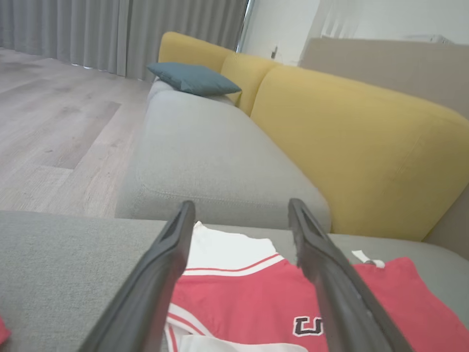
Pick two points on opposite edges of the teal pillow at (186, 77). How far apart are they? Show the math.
Actual span ≈ 62.7 cm
Edge pixels: (149, 70), (240, 88)
Span in the image = √((240 - 149)² + (88 - 70)²) = 93 px
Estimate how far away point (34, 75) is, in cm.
204.2
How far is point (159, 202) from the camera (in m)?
0.506
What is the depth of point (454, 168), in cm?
59.7
